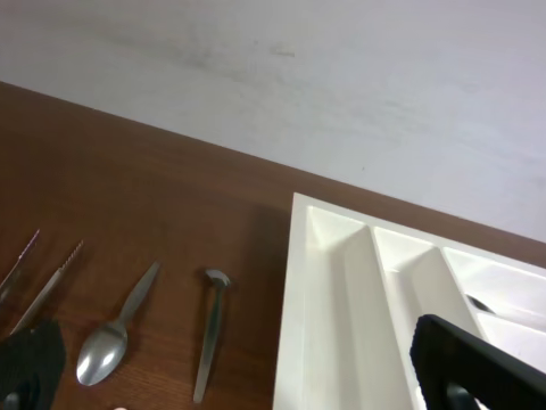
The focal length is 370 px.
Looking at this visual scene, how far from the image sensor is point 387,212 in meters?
0.59

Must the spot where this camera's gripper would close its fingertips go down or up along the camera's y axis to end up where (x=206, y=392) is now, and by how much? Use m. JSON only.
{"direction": "down", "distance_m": 0.098}

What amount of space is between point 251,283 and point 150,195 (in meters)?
0.17

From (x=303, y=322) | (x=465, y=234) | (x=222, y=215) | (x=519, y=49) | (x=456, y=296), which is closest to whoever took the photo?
(x=303, y=322)

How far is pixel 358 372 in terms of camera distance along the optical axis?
0.31m

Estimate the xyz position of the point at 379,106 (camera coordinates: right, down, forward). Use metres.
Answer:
(0.160, -0.149, 0.575)

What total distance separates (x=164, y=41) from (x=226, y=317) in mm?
433

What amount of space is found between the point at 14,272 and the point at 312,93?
45.5cm

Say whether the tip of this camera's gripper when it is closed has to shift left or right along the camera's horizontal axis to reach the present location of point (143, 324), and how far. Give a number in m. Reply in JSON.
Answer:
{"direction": "left", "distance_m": 0.094}

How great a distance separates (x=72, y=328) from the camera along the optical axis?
0.26m

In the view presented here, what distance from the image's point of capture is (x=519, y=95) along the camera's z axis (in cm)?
55.6

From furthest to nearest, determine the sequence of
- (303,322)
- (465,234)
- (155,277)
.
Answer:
(465,234) > (155,277) > (303,322)

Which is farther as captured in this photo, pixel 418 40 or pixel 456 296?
pixel 418 40

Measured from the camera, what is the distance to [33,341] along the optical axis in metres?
0.08

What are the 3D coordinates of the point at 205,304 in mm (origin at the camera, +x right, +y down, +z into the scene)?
(-60, 88, 322)

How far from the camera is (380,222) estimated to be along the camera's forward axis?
446 millimetres

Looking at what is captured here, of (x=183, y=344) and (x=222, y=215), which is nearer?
(x=183, y=344)

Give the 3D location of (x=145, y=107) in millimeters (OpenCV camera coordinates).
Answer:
(-212, -161, 595)

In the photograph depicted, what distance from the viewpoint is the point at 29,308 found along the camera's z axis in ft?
0.86

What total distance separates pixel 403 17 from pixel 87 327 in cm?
53.3

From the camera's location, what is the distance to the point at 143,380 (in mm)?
247

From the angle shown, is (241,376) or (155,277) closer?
(241,376)

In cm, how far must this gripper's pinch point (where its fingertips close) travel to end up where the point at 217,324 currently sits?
22.4

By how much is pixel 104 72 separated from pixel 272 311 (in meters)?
0.47

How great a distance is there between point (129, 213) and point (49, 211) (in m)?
0.08

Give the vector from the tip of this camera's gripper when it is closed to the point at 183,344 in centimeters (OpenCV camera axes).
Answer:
(-6.1, 7.4, 18.6)

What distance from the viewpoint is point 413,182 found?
24.80 inches
